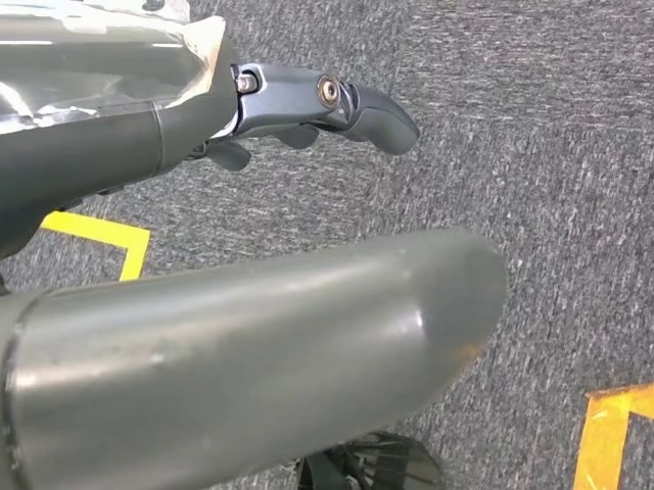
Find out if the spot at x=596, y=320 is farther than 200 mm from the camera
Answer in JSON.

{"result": true}

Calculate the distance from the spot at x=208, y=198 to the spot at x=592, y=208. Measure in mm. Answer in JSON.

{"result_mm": 521}

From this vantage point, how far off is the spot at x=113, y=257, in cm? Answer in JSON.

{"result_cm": 72.9}

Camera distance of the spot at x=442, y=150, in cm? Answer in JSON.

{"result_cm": 58.5}

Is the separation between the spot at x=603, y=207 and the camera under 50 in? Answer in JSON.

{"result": true}

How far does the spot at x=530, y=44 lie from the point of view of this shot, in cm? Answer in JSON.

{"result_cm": 57.3}

